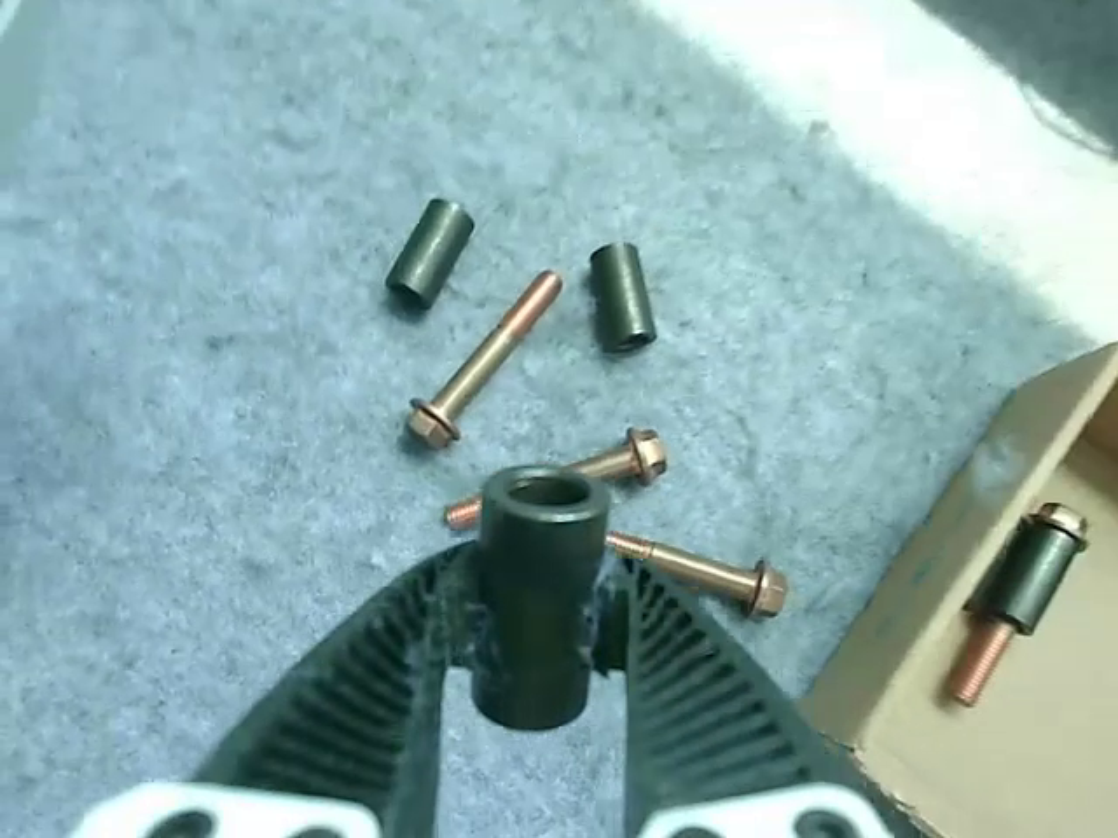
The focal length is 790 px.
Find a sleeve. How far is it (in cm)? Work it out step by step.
Location: (540, 524)
Edges: (528, 730), (547, 466)
Apparent size = sqrt((547 - 528)^2 + (730 - 466)^2) = 265 px
Actual size: about 3.9 cm
Depth = focal length * actual size / apparent size = 790 * 3.9 / 265 = 11.6 cm
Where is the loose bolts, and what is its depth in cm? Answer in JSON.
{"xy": [692, 571], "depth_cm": 25.8}
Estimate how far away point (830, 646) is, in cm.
26.5
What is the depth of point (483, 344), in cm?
26.8
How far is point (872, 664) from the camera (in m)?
0.233
